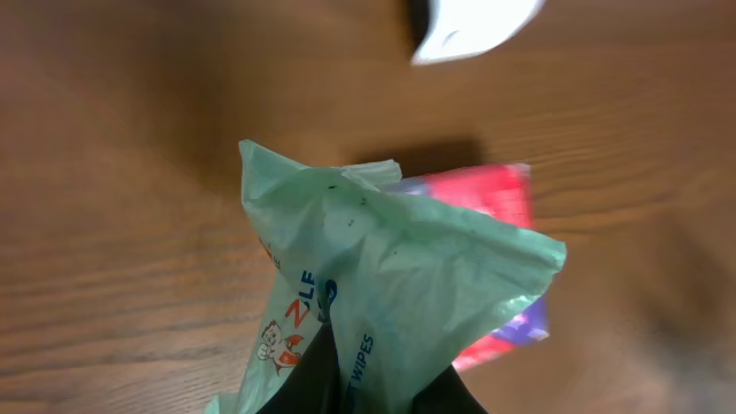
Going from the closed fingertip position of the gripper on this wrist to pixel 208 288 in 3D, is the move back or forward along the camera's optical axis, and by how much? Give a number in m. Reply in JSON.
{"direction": "forward", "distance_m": 0.144}

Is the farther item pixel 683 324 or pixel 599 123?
pixel 683 324

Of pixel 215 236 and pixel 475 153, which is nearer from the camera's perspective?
pixel 215 236

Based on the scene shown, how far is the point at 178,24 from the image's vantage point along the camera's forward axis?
0.234m

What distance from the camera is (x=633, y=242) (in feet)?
1.251

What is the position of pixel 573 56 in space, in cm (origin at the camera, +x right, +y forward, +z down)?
(19.4, 35.5, -14.5)

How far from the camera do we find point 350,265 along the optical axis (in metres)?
0.083

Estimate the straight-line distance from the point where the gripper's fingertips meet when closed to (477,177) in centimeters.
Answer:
18.1

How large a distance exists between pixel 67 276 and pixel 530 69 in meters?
0.380

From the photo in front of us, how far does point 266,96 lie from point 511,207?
0.599 feet

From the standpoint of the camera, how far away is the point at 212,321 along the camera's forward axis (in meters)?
0.239

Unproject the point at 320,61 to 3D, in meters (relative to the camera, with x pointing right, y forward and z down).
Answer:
(-0.036, 0.267, -0.105)

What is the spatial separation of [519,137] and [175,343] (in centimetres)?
30.9

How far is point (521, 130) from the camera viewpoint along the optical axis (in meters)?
0.331

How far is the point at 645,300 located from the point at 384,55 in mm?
365

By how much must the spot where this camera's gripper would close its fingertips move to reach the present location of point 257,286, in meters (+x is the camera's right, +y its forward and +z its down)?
(-0.075, 0.154, 0.019)

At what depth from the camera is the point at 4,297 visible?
0.202 meters

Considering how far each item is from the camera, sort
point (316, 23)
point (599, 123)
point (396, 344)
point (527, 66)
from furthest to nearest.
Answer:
point (599, 123), point (527, 66), point (316, 23), point (396, 344)

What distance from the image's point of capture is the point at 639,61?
15.32 inches

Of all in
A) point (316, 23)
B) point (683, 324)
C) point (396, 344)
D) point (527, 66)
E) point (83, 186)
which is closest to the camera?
point (396, 344)

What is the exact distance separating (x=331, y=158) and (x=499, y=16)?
15.3 cm

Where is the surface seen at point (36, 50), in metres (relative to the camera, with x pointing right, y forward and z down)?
(-0.189, 0.209, -0.089)

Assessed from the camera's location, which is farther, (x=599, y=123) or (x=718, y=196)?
(x=718, y=196)

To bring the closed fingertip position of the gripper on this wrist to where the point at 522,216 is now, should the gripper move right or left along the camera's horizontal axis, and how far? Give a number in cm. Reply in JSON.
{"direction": "right", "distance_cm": 10.5}

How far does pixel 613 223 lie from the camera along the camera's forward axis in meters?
0.371

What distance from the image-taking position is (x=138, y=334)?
0.737 feet

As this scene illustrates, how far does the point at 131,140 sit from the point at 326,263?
199 mm
